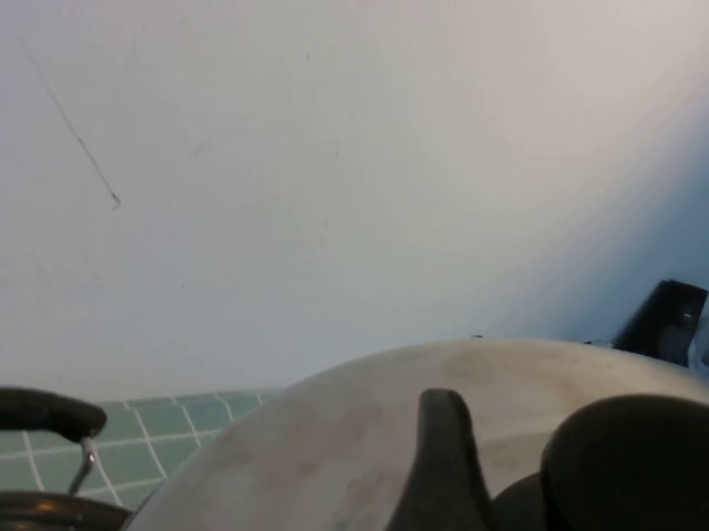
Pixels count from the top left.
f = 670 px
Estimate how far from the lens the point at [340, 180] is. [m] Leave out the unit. 0.546
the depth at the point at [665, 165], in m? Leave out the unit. 0.868
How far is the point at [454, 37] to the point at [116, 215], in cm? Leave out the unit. 28.4
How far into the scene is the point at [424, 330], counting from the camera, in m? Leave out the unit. 0.795
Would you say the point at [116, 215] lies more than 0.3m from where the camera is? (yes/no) Yes.
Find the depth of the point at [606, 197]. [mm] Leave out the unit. 835
